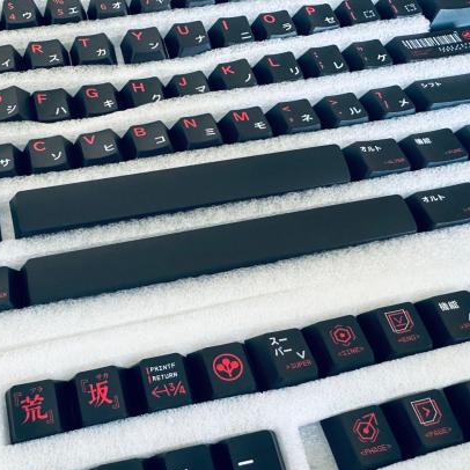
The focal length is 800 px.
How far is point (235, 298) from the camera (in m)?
0.237
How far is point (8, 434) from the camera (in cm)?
21.2
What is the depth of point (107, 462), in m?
0.209
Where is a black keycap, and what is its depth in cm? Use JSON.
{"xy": [214, 248], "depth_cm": 24.1}
